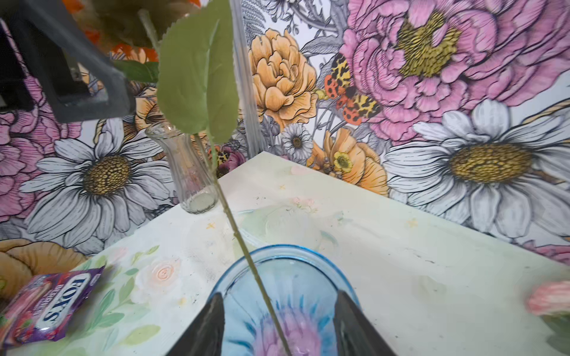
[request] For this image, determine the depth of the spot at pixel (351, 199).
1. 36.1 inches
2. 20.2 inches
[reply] 2. 20.2 inches
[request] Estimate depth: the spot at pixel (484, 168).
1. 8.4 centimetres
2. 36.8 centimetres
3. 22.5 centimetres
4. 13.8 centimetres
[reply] 2. 36.8 centimetres
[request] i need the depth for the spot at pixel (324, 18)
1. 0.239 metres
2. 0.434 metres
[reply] 2. 0.434 metres
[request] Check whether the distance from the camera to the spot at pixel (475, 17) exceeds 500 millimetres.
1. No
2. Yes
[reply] 1. No
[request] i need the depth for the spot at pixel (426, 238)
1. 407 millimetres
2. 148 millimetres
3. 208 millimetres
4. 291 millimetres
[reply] 1. 407 millimetres
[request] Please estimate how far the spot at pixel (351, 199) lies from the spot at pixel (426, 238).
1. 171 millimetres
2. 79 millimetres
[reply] 1. 171 millimetres
